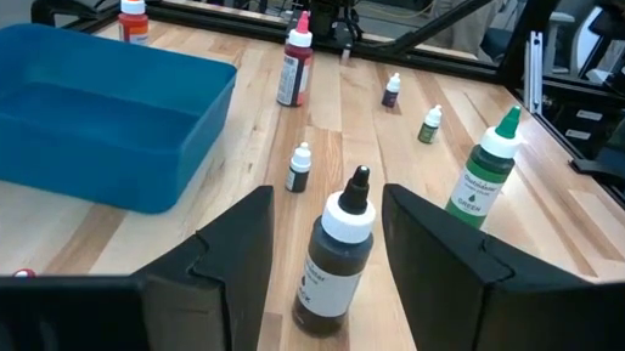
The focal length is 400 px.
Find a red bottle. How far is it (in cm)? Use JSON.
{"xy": [291, 91], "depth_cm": 50.9}
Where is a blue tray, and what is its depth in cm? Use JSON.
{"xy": [72, 113], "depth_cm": 41.5}
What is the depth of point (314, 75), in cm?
62.7
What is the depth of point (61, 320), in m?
0.04
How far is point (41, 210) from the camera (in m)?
0.30
